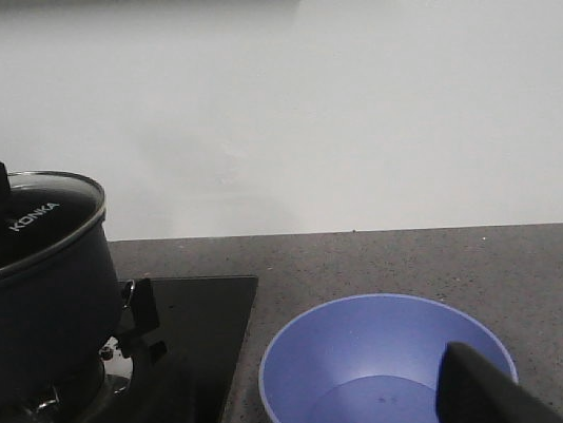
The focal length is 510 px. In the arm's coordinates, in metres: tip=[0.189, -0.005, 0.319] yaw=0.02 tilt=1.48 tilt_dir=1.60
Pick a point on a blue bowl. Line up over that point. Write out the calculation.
Blue bowl: at (350, 369)
Going straight down, the gripper lands: below the picture
Offset right in the picture ≈ 0.008 m
Offset up in the picture ≈ 0.212 m
Picture right, in the arm's axes = (cos(yaw), sin(yaw)) = (cos(0.02), sin(0.02)) = (1.000, 0.020)
Picture up, in the arm's axes = (-sin(yaw), cos(yaw)) = (-0.020, 1.000)
Move = offset right × picture right + offset up × picture up = 0.008 × (1.000, 0.020) + 0.212 × (-0.020, 1.000) = (0.004, 0.212) m
Target = tip + move = (0.189, -0.005) + (0.004, 0.212) = (0.193, 0.207) m
Length of the move = √(0.004² + 0.212²) = 0.212 m
Already lined up (within 0.02 m)? 0.212 ≥ 0.02, so no
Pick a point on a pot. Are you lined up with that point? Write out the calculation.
Pot: at (50, 301)
Going straight down, the gripper lands: below the picture
Offset right in the picture ≈ -0.162 m
Offset up in the picture ≈ 0.166 m
Picture right, in the arm's axes = (cos(yaw), sin(yaw)) = (cos(0.02), sin(0.02)) = (1.000, 0.020)
Picture up, in the arm's axes = (-sin(yaw), cos(yaw)) = (-0.020, 1.000)
Move = offset right × picture right + offset up × picture up = -0.162 × (1.000, 0.020) + 0.166 × (-0.020, 1.000) = (-0.165, 0.163) m
Target = tip + move = (0.189, -0.005) + (-0.165, 0.163) = (0.024, 0.158) m
Length of the move = √((-0.165)² + 0.163²) = 0.232 m
Lined up (within 0.02 m)? 0.232 ≥ 0.02, so no
